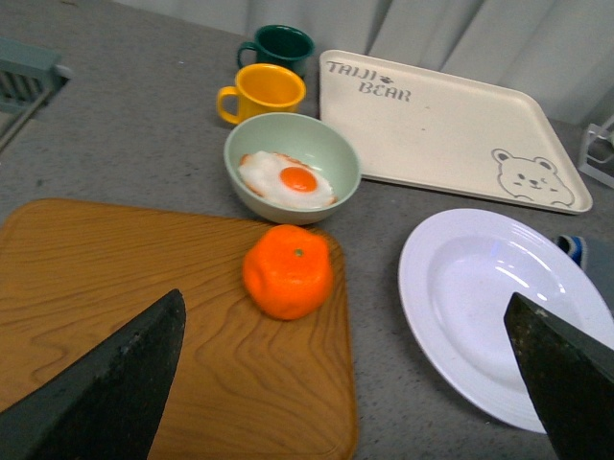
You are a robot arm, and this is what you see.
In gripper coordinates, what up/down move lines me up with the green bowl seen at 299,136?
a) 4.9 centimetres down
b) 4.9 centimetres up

a)

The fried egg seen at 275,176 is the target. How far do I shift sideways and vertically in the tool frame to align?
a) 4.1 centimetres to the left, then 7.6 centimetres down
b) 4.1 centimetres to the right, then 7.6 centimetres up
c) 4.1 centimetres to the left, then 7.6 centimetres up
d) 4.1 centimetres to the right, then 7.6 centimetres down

a)

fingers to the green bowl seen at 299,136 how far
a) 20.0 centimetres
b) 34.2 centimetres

b)

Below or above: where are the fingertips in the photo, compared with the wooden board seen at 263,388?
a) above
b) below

a)

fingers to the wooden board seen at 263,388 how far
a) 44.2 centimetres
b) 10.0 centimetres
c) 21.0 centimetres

c)

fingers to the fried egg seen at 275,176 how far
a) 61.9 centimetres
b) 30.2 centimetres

b)

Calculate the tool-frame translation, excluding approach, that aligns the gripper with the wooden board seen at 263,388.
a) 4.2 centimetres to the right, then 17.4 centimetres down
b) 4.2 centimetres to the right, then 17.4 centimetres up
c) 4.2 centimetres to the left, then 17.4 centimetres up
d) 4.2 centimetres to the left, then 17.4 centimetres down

d)

